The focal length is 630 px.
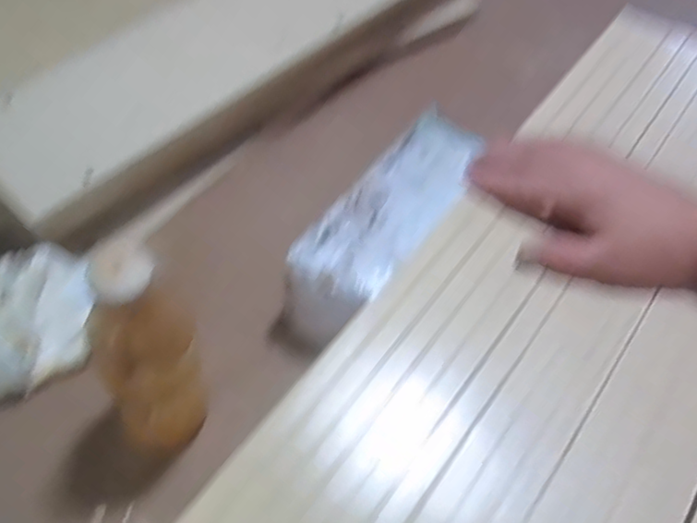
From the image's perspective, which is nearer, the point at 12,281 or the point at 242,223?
the point at 12,281

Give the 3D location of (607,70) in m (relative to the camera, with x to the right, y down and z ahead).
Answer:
(0.190, -0.141, 0.492)

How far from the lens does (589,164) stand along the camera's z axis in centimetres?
45.1

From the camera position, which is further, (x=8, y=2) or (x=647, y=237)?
(x=8, y=2)

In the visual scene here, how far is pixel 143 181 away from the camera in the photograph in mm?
579

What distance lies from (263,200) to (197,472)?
1.358 ft

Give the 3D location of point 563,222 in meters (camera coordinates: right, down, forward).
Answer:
(0.139, -0.025, 0.429)

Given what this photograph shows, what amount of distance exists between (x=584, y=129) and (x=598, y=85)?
3.3 cm

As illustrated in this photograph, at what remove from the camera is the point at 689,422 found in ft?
1.33

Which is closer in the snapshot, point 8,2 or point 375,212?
point 375,212

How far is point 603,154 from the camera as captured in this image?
0.47 meters

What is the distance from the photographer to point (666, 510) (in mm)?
387

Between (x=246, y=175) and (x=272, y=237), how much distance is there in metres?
0.09

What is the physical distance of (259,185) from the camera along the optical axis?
82.6 centimetres

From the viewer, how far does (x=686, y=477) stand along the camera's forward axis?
0.40 meters

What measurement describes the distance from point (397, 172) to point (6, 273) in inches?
13.88

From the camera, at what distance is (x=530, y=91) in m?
0.75

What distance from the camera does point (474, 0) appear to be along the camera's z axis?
0.82m

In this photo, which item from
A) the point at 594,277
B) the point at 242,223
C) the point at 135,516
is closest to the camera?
the point at 594,277

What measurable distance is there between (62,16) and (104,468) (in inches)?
37.31

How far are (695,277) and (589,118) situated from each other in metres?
0.15

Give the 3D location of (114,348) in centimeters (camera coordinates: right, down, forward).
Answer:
(-14.4, 5.4, 37.8)

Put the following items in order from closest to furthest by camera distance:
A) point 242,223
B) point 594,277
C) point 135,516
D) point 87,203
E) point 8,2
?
point 594,277, point 135,516, point 87,203, point 242,223, point 8,2
